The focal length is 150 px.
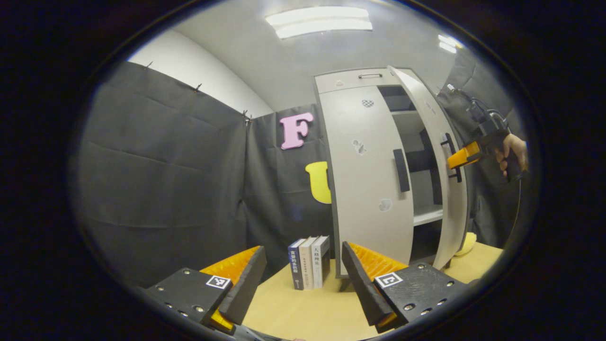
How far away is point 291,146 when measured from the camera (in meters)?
1.19

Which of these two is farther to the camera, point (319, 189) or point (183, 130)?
point (319, 189)

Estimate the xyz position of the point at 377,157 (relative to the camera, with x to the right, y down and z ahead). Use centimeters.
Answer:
(25.2, -6.3, 45.7)

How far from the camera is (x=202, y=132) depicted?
822mm

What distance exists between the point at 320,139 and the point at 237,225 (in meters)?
0.95

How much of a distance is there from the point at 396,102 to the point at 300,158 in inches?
31.00

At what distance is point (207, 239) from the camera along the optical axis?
70.0 centimetres

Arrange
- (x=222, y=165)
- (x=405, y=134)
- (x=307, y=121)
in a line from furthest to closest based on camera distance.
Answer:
1. (x=307, y=121)
2. (x=222, y=165)
3. (x=405, y=134)

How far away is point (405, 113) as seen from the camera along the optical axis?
452 mm

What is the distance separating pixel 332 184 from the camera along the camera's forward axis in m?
0.50

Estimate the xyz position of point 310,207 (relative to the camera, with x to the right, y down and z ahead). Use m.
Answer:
(0.067, 0.272, 1.040)

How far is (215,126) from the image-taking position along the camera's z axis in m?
0.94

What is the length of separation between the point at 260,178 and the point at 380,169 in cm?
90.2

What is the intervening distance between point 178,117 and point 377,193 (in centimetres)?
110.4

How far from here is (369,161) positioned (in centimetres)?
46.4

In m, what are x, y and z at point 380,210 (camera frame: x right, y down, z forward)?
(0.252, 0.133, 0.424)

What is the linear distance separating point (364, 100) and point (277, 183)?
2.863 ft

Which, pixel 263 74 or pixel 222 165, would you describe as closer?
pixel 222 165

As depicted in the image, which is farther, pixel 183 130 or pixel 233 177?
pixel 233 177

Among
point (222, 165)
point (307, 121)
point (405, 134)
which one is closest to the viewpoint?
point (405, 134)

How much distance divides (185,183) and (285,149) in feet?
2.56

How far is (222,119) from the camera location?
1.01 meters

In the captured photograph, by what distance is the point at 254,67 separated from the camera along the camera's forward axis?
1574 mm
